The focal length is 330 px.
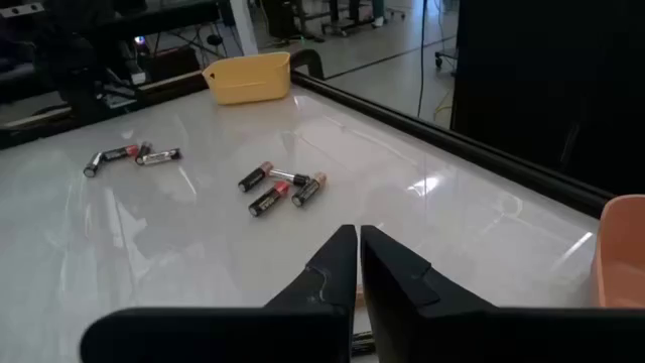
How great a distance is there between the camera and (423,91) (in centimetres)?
278.3

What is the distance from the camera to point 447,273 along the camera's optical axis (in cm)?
25.1

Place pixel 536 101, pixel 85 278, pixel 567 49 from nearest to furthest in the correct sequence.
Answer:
pixel 85 278 → pixel 567 49 → pixel 536 101

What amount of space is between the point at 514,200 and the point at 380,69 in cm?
333.5

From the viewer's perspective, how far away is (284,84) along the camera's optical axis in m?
0.600

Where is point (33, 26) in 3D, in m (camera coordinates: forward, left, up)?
(0.414, 0.373, 0.200)

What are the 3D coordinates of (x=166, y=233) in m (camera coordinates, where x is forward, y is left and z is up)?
(0.330, 0.161, -0.051)

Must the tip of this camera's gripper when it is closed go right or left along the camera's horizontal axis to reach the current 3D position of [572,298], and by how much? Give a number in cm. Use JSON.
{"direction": "right", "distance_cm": 16.0}

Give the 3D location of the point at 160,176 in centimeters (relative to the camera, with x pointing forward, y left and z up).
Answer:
(42.5, 21.5, 0.8)

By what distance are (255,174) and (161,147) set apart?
0.208 metres

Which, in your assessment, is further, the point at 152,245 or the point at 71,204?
the point at 71,204

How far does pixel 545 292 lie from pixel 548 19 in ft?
4.547

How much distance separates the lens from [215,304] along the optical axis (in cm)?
25.4

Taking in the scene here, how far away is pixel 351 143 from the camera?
0.435m

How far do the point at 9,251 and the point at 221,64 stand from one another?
44.3 cm

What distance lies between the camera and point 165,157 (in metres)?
0.453

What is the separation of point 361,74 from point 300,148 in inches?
121.74

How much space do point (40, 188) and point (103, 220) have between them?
0.161 meters

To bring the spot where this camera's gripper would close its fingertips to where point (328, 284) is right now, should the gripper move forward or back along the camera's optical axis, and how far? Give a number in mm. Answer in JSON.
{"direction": "back", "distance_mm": 44}

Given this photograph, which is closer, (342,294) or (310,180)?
(342,294)

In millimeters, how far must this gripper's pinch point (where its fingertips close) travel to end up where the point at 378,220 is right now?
205

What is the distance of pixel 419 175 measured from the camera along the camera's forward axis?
0.360 m

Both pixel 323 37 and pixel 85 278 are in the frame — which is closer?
pixel 85 278

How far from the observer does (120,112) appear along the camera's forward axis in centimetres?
63.7

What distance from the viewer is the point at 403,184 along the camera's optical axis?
351 mm

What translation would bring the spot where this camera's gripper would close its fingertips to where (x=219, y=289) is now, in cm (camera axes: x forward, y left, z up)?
(15.5, 9.7, -6.8)

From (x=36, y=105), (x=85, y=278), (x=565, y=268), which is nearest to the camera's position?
(x=565, y=268)
